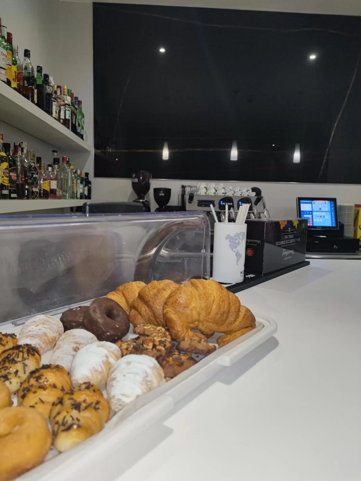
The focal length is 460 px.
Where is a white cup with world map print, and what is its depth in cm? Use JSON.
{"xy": [229, 252], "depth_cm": 109.0}
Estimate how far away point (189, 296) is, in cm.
73.7
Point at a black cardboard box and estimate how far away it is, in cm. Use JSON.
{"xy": [274, 244], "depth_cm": 125.7}
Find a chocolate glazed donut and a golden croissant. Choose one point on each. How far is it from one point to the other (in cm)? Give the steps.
Chocolate glazed donut: at (107, 320), depth ≈ 71.7 cm
Golden croissant: at (205, 311), depth ≈ 73.6 cm
Difference across the image ≈ 15.6 cm
Depth difference = 73.6 - 71.7 = 1.9 cm
Distance = √(difference across the image² + depth difference²) = √(15.6² + 1.9²) = 15.7 cm
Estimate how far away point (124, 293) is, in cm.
83.0
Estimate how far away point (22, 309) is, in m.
0.824
